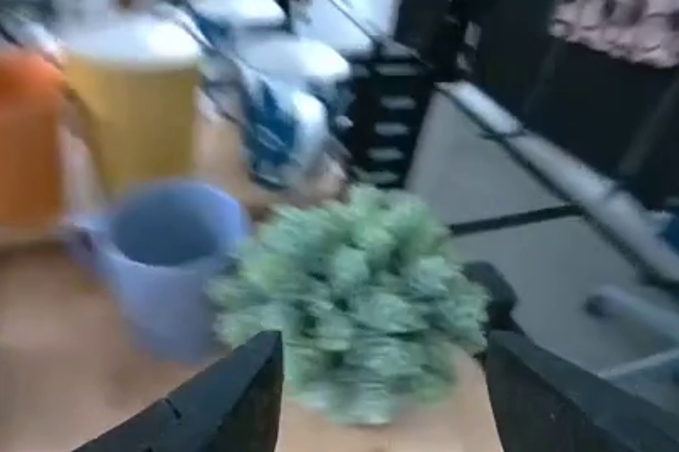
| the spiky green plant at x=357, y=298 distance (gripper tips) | 17cm |
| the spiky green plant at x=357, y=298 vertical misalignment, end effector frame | down by 6cm |
